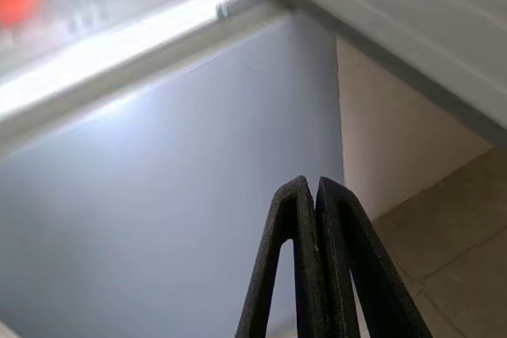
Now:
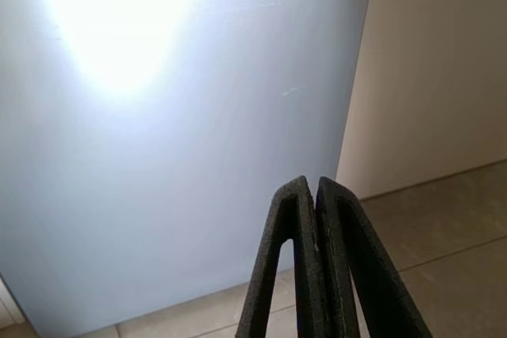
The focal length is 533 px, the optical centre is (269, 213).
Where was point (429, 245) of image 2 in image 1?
[449, 244]
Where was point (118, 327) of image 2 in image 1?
out of view
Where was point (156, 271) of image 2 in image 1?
[205, 337]
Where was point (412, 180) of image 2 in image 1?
[420, 186]
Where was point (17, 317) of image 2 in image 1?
out of view
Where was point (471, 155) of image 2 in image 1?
[471, 148]
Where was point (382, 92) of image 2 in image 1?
[372, 128]
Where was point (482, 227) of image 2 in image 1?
[496, 215]
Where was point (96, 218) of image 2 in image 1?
[144, 315]
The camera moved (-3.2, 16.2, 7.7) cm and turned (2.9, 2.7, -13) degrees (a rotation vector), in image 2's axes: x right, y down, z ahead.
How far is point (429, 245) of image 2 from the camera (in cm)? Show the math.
Same point in image 1: (449, 244)
Lens distortion: small
Without the rotation = (449, 244) rotated by (-2.9, -2.7, 13) degrees = (408, 307)
Shift in y = 307 - 245 = 62 px
Pixels from centre = 307 - 213 = 94 px
Depth = (focal length * move down - pixels from centre * move ahead) / shift = (533 * 16.2 - 94 * 7.7) / 62 = (8634.6 - 723.8) / 62 = 7910.8 / 62 = 127.6 cm
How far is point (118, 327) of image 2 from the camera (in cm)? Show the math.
Same point in image 1: out of view, so can't triangulate
Depth ~ 109.6 cm
